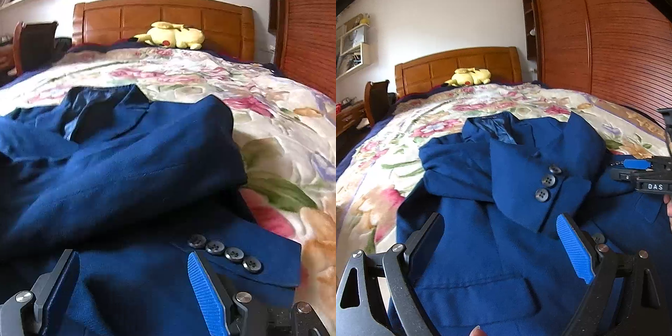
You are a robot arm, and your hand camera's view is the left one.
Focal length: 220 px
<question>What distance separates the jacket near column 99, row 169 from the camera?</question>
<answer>Approx. 16.0 cm.</answer>
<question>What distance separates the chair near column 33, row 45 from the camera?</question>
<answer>Approx. 97.3 cm.</answer>
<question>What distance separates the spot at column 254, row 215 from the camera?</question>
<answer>Approx. 19.3 cm.</answer>
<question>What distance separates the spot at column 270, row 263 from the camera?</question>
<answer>Approx. 12.9 cm.</answer>
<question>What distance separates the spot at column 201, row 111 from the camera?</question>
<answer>Approx. 21.7 cm.</answer>
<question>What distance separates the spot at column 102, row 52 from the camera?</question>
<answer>Approx. 128.2 cm.</answer>
